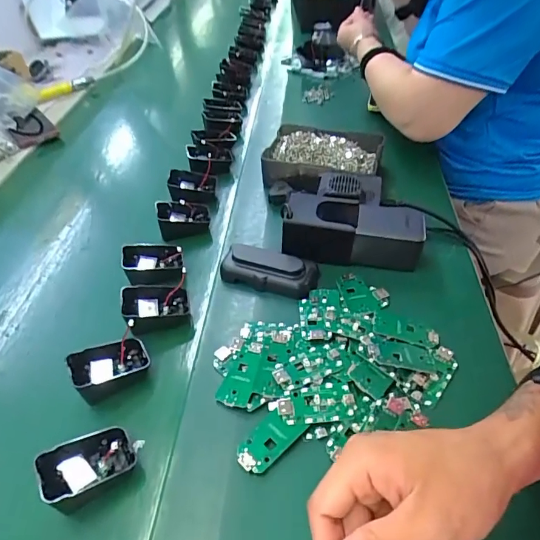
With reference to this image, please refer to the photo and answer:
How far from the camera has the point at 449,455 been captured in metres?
0.234

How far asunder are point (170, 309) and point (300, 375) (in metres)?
0.161

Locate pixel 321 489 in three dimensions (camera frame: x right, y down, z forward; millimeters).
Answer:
(29, 123, 243)

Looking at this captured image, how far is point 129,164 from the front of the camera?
0.865 meters

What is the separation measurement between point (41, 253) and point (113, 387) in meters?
0.274

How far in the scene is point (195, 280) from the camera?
0.516 metres

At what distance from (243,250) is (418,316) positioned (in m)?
0.205

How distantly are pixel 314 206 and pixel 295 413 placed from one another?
0.239m

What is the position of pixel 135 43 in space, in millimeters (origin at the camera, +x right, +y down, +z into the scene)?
(-389, -654, 1255)

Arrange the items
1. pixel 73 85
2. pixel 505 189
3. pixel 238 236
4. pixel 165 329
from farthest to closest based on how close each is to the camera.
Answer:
pixel 73 85, pixel 505 189, pixel 238 236, pixel 165 329

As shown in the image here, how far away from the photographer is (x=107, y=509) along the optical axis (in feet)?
1.149

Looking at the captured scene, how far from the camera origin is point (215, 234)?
58.6cm

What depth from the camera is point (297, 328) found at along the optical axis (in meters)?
0.438

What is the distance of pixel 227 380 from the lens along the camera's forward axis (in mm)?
398

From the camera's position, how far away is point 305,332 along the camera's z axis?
1.387 ft

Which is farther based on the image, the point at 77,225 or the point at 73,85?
the point at 73,85

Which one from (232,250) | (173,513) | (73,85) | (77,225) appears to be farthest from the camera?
(73,85)

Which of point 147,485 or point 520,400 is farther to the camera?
point 147,485

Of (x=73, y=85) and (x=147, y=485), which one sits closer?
(x=147, y=485)

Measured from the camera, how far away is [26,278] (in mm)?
548

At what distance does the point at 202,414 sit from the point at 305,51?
0.863 m

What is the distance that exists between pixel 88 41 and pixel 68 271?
1.014 m

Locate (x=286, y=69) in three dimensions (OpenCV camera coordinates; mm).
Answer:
(38, -460, 995)
